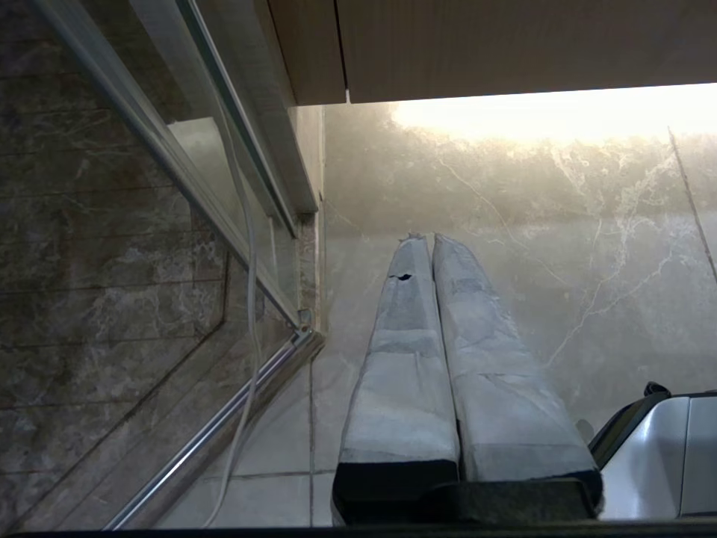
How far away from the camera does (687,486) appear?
1.167ft

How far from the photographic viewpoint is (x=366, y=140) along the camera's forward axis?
0.789 meters

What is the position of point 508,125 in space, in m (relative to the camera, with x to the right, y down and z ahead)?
(0.245, -0.235, 0.782)

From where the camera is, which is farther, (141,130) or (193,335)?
(193,335)

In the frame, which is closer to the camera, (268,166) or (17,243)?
(268,166)

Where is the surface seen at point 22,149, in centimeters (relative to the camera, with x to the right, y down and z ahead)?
(-52.4, -18.6, 77.4)

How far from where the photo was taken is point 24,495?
0.576 m

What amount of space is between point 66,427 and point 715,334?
0.860m

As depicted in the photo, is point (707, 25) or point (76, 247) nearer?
point (707, 25)

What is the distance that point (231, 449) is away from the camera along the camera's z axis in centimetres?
58.7

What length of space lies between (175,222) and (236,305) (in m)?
0.163

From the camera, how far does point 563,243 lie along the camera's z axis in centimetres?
69.9

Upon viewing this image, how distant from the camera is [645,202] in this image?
715 millimetres

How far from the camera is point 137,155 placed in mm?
712

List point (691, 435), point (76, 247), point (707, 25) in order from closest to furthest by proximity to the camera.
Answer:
point (691, 435), point (707, 25), point (76, 247)

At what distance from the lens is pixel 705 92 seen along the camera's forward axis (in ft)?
2.533

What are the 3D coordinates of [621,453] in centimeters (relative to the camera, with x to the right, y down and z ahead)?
(21.3, 15.1, 37.4)

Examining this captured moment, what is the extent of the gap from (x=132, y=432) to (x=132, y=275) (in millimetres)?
213

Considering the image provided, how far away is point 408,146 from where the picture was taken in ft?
2.560

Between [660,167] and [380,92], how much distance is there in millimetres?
495

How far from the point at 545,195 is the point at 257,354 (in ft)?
1.601

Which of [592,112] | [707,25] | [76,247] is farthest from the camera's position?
[592,112]

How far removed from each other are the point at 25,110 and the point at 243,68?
0.570 metres
